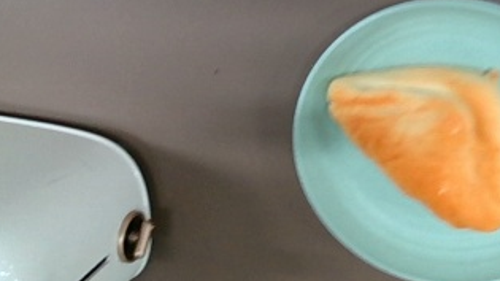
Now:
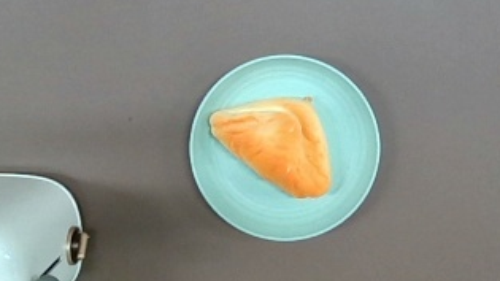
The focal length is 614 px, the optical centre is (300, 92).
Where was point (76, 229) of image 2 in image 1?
[138, 214]
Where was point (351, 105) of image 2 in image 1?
out of view
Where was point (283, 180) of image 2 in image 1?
[432, 203]
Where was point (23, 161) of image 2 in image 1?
[83, 109]
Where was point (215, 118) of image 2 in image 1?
[334, 89]
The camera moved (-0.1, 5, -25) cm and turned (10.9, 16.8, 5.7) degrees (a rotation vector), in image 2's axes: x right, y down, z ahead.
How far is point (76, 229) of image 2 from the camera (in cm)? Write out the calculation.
Same point in image 1: (138, 214)
Lens distortion: small
Without the rotation = (138, 214) rotated by (-10.9, -16.8, -5.7) degrees = (-74, 399)
Disparity in y = 399 − 229 = 170 px
Pixels from centre = 399 − 92 = 307 px
Depth = (focal length × move down − pixels from centre × move ahead) / disparity = (614 × 5 − 307 × (-25)) / 170 = (3070 − (-7675)) / 170 = 10745 / 170 = 63.2 cm
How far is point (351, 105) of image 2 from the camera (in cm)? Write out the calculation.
Same point in image 1: out of view, so can't triangulate
Depth by eye ≈ 64.7 cm
